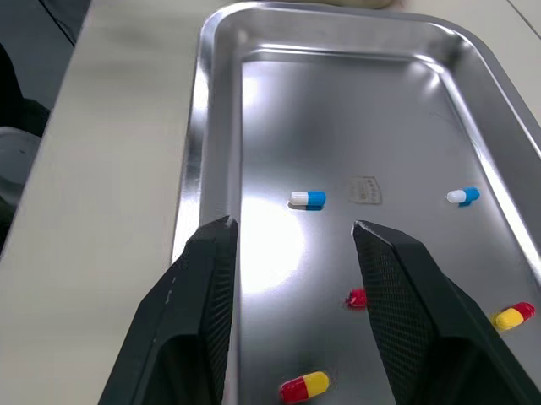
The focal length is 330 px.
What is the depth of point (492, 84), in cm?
22.2
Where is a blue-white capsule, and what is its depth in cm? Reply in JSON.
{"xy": [308, 198], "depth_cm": 18.0}
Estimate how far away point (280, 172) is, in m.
0.191
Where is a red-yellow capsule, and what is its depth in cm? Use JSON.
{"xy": [313, 384], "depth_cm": 13.2}
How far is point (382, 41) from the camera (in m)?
0.253
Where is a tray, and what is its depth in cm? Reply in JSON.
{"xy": [341, 101], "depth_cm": 22.7}
